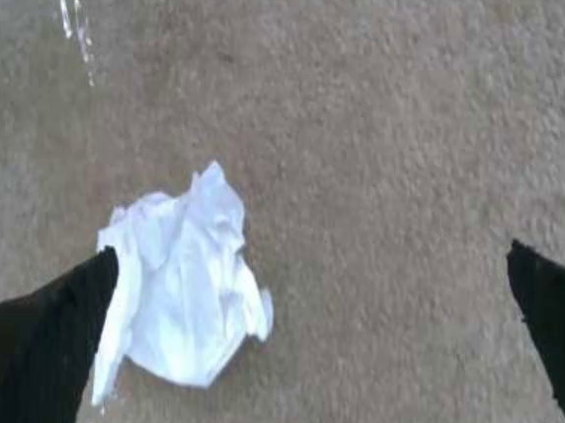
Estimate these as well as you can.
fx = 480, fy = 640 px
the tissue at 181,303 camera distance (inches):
8.6
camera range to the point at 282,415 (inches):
8.6
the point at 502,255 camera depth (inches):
8.2
